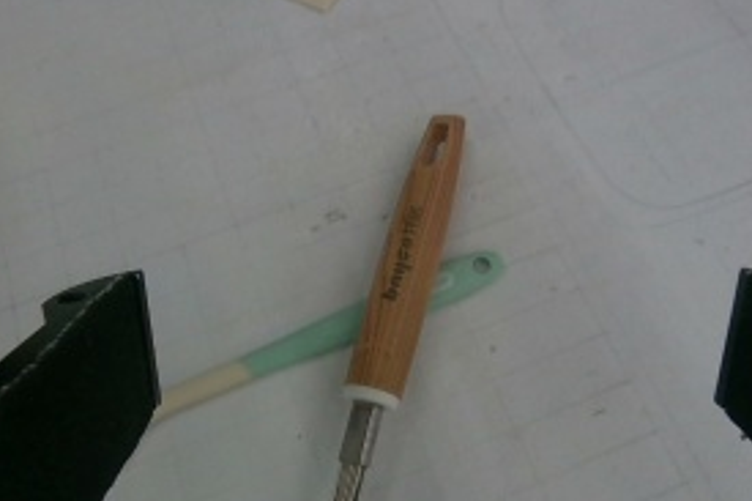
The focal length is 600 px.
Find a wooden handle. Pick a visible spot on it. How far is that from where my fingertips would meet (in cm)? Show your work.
Where the fingertips would meet: pixel (419, 301), depth ≈ 11.2 cm
Wooden handle: pixel (414, 247), depth ≈ 21.6 cm
Forward = object depth - fingertip depth = 21.6 - 11.2 = 10.4 cm
Right of the fingertips ≈ 0.6 cm
Down from the fingertips ≈ -1.3 cm
Total distance = √(forward² + right² + down²) = √(10.4² + 0.6² + (-1.3)²) = 10.5 cm
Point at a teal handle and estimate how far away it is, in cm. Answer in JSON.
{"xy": [471, 272], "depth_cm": 23.2}
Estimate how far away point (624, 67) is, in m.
0.27
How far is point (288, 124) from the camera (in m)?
0.27
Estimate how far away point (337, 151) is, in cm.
26.0
